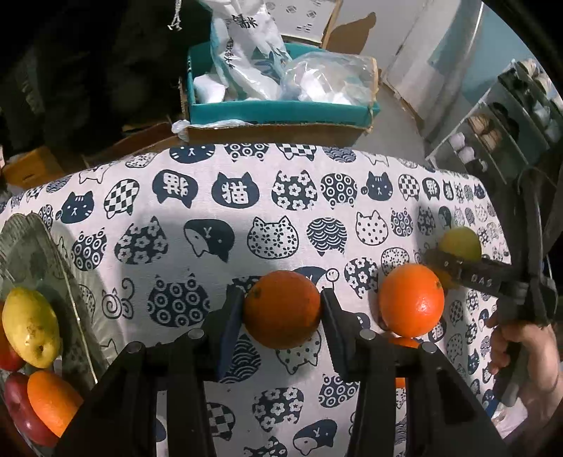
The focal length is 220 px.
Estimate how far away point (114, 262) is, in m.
0.12
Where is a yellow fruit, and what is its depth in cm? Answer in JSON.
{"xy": [460, 242], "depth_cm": 17.4}
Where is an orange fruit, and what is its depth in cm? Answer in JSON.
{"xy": [282, 305], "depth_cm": 10.2}
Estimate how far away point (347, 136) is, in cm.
39.2
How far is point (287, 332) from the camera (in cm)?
10.1
